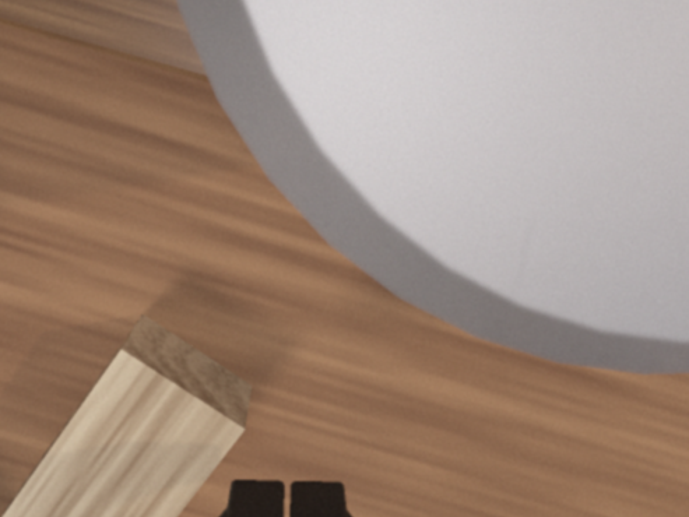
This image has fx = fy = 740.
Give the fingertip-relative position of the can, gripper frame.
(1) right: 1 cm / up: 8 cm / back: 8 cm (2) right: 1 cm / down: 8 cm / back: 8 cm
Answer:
1
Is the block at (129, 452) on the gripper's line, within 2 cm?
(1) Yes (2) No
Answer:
2
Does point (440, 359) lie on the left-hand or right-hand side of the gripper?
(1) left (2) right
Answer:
2
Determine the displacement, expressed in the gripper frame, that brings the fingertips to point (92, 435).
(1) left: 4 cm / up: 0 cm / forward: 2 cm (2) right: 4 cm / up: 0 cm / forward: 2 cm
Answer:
1
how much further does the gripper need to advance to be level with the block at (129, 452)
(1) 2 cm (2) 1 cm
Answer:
1
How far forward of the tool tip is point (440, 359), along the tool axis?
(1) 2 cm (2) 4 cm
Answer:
2
